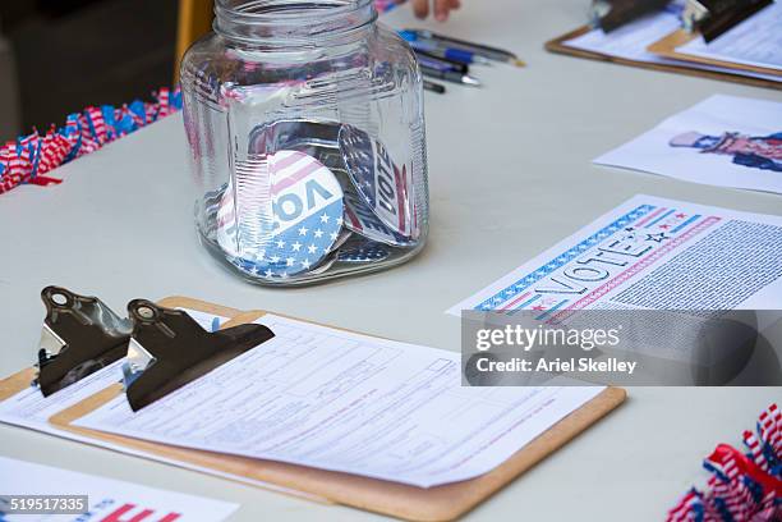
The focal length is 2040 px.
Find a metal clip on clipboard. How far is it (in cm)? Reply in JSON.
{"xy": [176, 351], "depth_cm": 105.2}
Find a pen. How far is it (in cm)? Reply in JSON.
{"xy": [468, 46], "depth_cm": 153.5}
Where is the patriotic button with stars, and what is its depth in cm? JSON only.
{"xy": [289, 220], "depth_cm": 114.1}
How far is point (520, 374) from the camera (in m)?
1.045
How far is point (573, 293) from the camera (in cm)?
113.1
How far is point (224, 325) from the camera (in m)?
1.101
